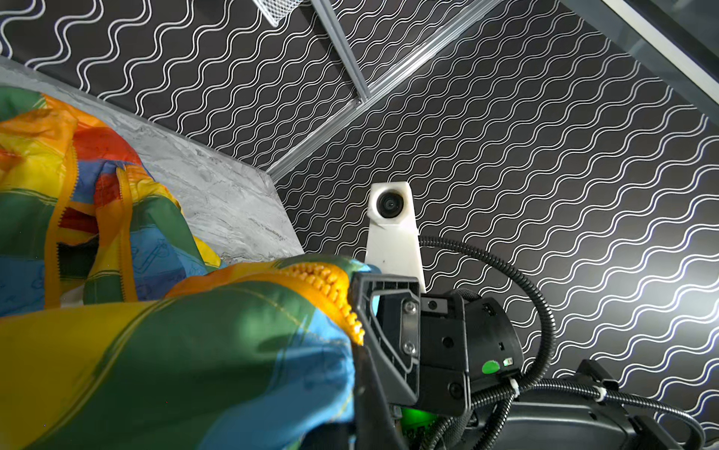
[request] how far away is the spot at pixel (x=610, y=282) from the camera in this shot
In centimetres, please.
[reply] 51.8cm or so.
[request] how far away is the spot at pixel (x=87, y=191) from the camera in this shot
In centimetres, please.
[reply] Looks like 28.0cm.
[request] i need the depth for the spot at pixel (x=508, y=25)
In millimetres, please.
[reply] Looks like 668mm.
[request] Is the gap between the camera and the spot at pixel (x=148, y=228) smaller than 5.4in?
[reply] No.
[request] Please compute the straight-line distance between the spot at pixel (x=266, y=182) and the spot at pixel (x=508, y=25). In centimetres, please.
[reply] It comes to 79.2cm.
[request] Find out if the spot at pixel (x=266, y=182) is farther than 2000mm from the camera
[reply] No.
